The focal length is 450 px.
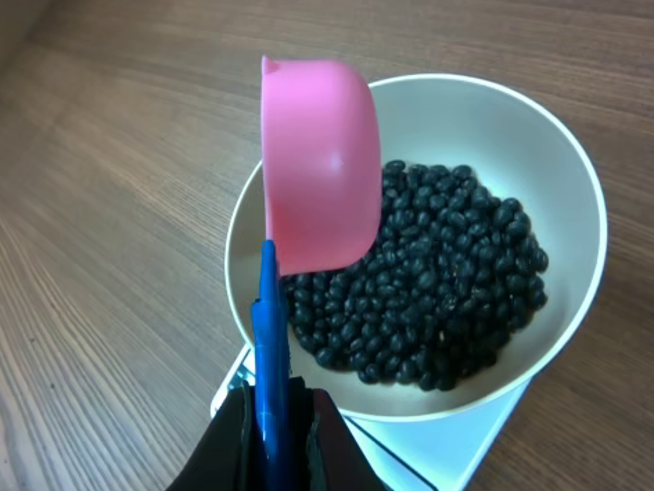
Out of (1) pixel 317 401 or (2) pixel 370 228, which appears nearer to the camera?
(1) pixel 317 401

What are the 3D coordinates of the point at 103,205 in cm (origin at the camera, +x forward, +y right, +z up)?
(44.2, -23.1, 4.1)

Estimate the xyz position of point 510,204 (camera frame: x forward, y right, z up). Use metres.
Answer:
(0.242, 0.094, 0.021)

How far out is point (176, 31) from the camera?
0.511m

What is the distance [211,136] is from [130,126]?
12.2cm

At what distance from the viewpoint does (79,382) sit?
36.8cm

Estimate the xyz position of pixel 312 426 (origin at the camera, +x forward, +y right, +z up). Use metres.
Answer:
(0.075, -0.003, -0.030)

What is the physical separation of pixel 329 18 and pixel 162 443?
0.391 m

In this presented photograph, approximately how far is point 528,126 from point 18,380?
0.462m

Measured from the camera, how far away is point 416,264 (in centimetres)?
24.6

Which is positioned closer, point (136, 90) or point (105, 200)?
point (105, 200)

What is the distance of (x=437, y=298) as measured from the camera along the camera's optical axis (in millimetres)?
238

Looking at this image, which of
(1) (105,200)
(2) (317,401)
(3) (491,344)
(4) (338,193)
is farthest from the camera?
(1) (105,200)

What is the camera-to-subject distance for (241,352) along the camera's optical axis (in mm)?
300

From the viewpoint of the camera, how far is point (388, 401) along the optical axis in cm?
21.3

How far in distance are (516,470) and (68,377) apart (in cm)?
35.2

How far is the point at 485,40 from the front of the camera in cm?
34.9

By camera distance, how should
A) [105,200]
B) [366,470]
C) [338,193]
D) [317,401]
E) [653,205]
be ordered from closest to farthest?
1. [366,470]
2. [317,401]
3. [338,193]
4. [653,205]
5. [105,200]

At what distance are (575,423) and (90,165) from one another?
490 mm

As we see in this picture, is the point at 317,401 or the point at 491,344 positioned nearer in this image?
the point at 317,401

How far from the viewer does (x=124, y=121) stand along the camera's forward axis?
0.483 meters

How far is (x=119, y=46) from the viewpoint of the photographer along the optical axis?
0.548 meters

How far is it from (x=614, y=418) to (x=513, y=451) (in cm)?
5.1
